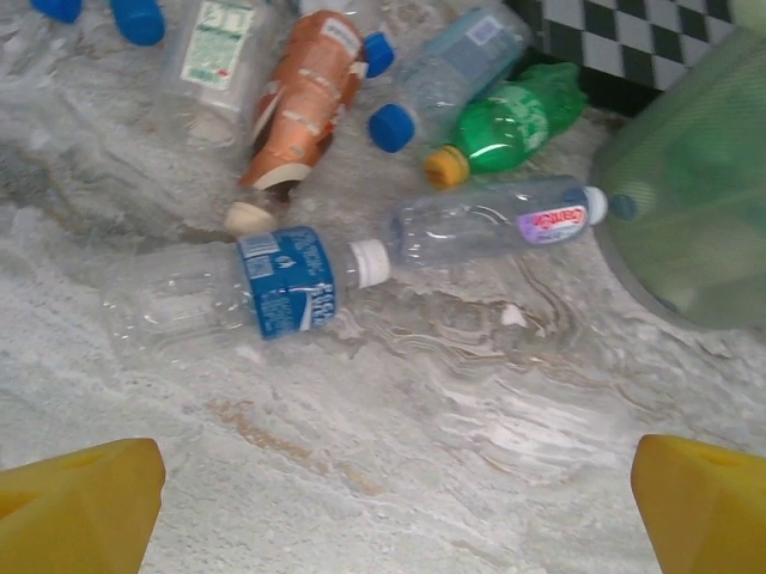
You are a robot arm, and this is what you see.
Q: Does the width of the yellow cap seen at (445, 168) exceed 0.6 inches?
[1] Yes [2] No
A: 1
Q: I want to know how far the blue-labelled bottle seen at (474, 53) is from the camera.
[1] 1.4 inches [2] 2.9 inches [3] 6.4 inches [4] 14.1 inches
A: 4
